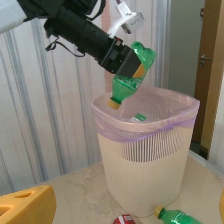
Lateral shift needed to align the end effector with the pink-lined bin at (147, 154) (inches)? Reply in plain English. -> The TCP must translate sideways to align with the pink-lined bin at (147, 154), by 0.9 in to the right.
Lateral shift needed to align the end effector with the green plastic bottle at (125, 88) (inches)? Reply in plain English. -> The TCP must translate sideways to align with the green plastic bottle at (125, 88), by 1.2 in to the left.
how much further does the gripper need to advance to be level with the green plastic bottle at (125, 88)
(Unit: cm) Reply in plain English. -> Along the tool axis, the green plastic bottle at (125, 88) sits beyond the tool tip by 36.8 cm.
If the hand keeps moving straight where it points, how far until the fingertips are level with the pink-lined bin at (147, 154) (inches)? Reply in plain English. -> The pink-lined bin at (147, 154) lies ahead of the gripper tips, along the gripper axis, by 12.2 in.
